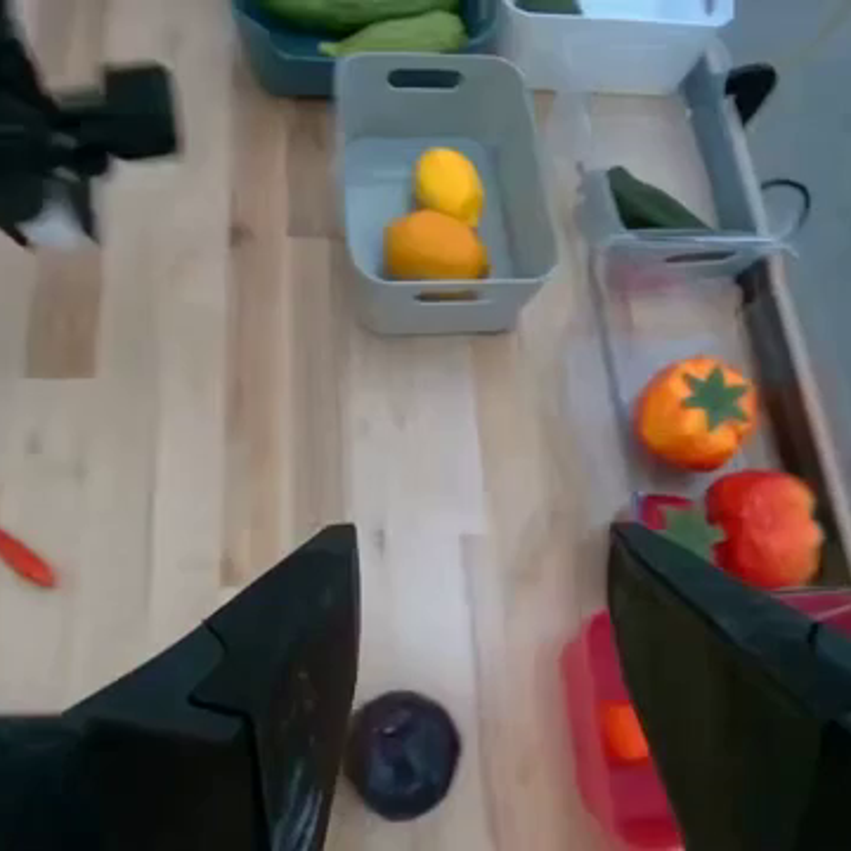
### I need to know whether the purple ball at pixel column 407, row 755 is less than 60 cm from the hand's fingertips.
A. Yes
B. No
A

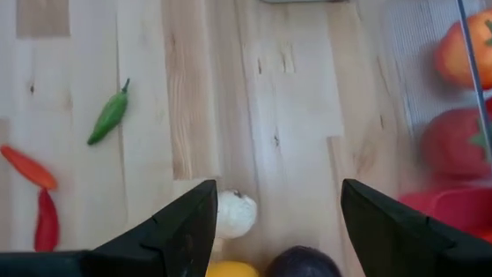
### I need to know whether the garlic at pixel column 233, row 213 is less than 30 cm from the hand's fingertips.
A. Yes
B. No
A

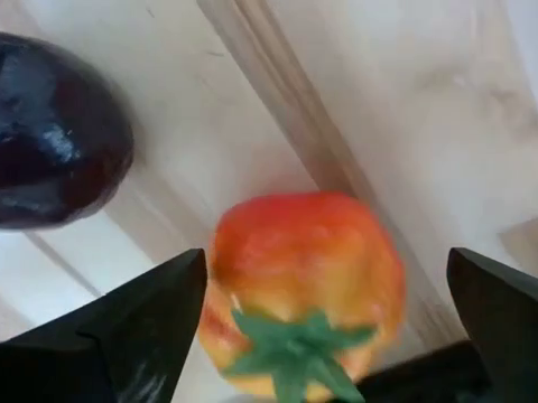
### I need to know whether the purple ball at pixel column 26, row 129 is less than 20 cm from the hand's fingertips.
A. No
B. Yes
B

